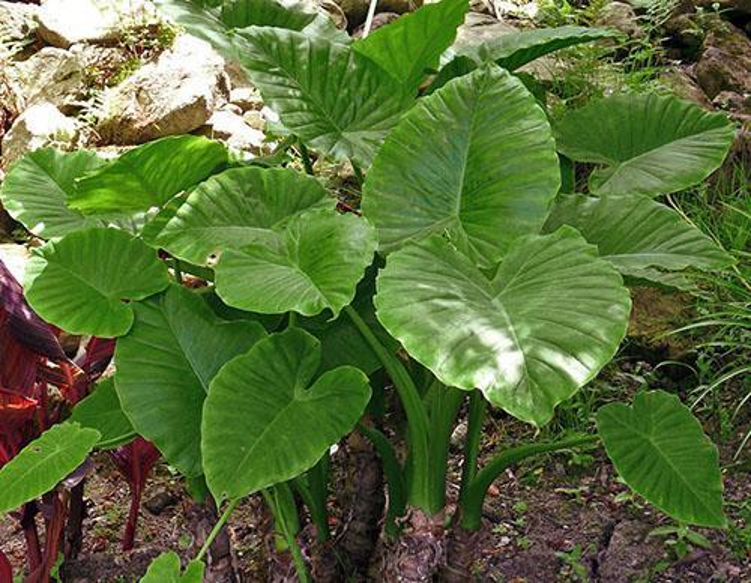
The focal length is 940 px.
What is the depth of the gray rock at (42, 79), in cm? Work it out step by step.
Endpoints: (0, 76), (84, 76)
Real size ≈ 34.6 cm
Apparent size = 84 - 0 = 84 px
Depth = focal length × real size / apparent size = 940 × 34.6 / 84 = 387.2 cm
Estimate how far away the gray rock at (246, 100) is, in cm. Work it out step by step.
Endpoints: (229, 99), (262, 99)
Real size ≈ 14.4 cm
Apparent size = 262 - 229 = 33 px
Depth = focal length × real size / apparent size = 940 × 14.4 / 33 = 410.2 cm
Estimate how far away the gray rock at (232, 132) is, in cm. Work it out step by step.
Endpoints: (211, 117), (263, 149)
Real size ≈ 24.4 cm
Apparent size = √((263 - 211)² + (149 - 117)²) = 61 px
Depth = focal length × real size / apparent size = 940 × 24.4 / 61 = 376.0 cm
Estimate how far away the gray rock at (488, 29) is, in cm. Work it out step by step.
Endpoints: (454, 45), (512, 25)
Real size ≈ 26.2 cm
Apparent size = √((512 - 454)² + (45 - 25)²) = 61 px
Depth = focal length × real size / apparent size = 940 × 26.2 / 61 = 403.7 cm
